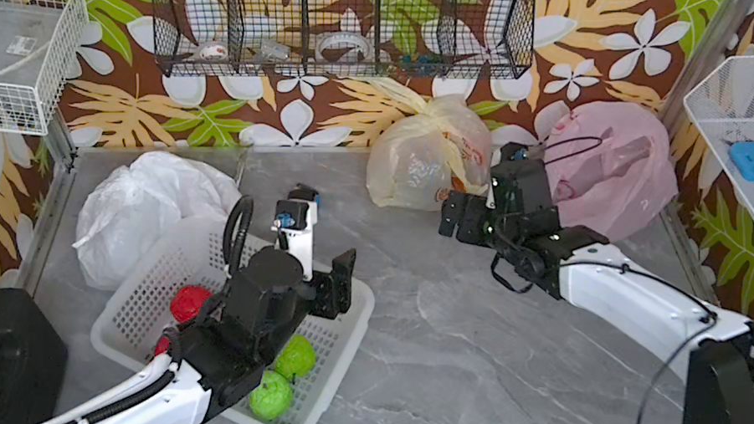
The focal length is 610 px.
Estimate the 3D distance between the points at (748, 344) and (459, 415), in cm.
46.1
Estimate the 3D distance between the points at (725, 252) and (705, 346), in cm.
66.2
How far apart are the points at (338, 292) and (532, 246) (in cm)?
22.9
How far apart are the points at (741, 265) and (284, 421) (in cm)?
78.0
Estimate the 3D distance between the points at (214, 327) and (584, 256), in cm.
39.5
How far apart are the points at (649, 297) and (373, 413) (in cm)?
46.3
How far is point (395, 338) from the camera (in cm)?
97.3
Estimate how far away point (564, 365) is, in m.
0.94
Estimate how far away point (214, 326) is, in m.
0.64
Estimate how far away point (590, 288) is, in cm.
61.3
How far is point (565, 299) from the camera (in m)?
0.65
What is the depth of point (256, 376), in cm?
61.5
